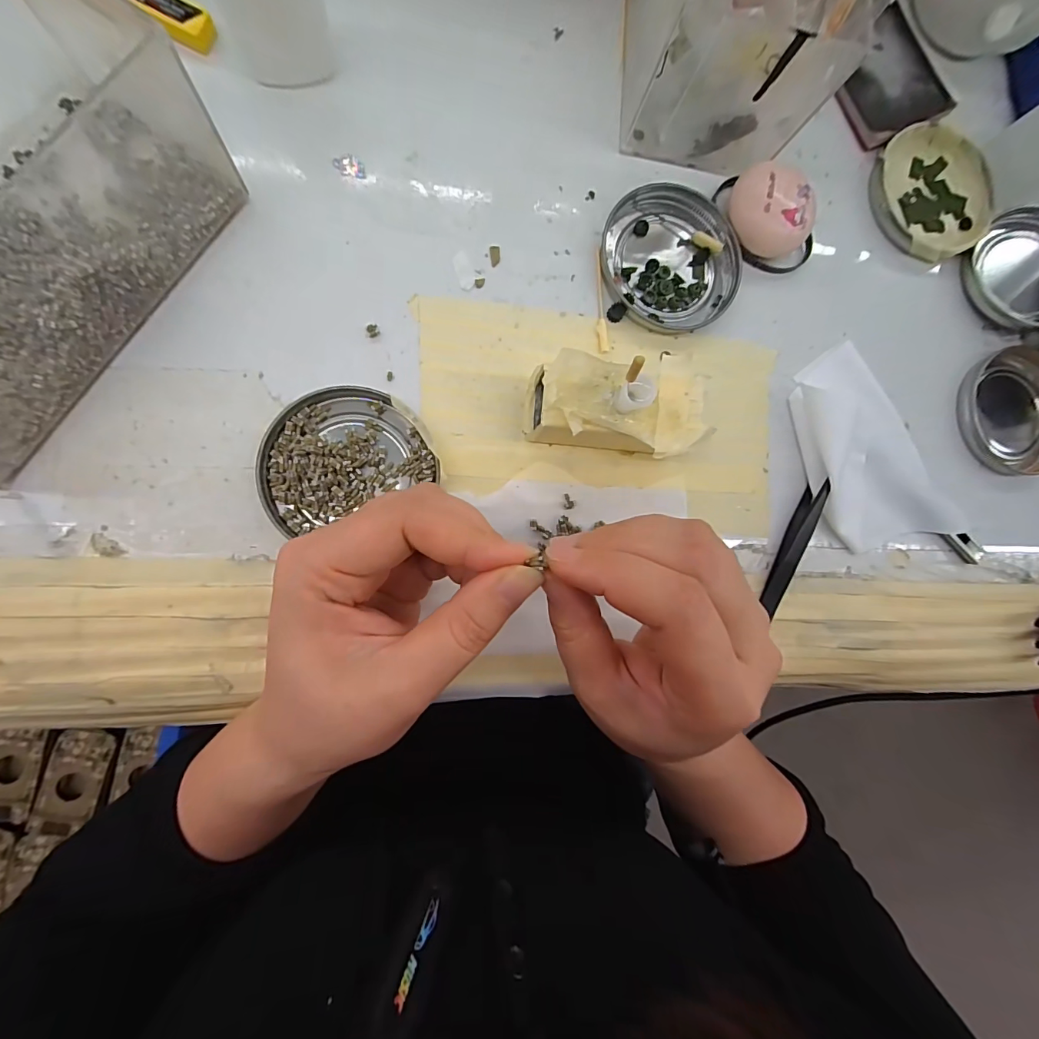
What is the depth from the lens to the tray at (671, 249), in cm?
24.4
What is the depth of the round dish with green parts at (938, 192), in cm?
27.4
